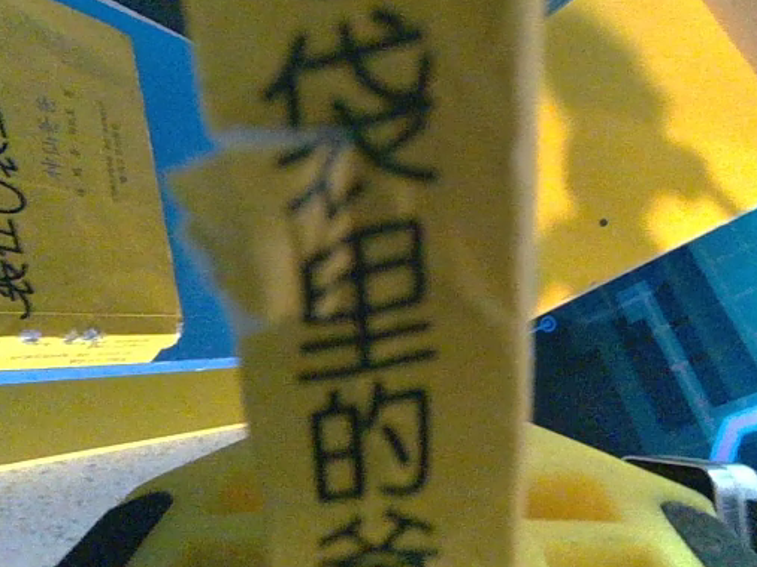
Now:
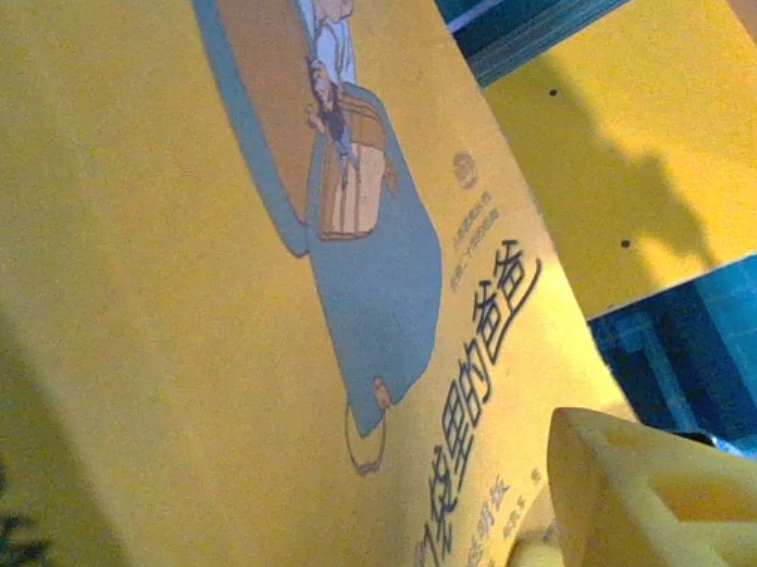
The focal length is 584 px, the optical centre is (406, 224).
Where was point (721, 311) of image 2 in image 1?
[718, 274]
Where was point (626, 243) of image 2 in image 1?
[604, 222]
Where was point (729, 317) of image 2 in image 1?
[725, 280]
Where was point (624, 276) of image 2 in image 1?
[606, 253]
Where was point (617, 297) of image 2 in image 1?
[600, 274]
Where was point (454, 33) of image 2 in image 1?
hidden
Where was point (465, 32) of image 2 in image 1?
hidden
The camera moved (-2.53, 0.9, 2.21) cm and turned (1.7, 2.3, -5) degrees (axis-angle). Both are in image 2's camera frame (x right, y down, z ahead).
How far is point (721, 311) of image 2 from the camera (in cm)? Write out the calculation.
Match in image 1: (718, 274)
Lens distortion: small
With the camera's turn undone = (718, 274) rotated by (-1.7, -2.3, 5) degrees = (683, 316)
Parallax in x = 683 − 721 = -38 px
Pixels from centre = 683 − 406 = 277 px
Depth = (focal length × move right − pixels from centre × move ahead) / parallax = (584 × (-2.53) − 277 × 2.21) / (-38) = (-1477.52 − 612.17) / (-38) = -2089.69 / (-38) = 55.0 cm
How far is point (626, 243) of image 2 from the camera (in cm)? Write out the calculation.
Match in image 1: (604, 222)
Lens distortion: small
With the camera's turn undone = (604, 222) rotated by (-1.7, -2.3, 5) degrees = (577, 255)
Parallax in x = 577 − 626 = -49 px
Pixels from centre = 577 − 406 = 171 px
Depth = (focal length × move right − pixels from centre × move ahead) / parallax = (584 × (-2.53) − 171 × 2.21) / (-49) = (-1477.52 − 377.91) / (-49) = -1855.43 / (-49) = 37.9 cm
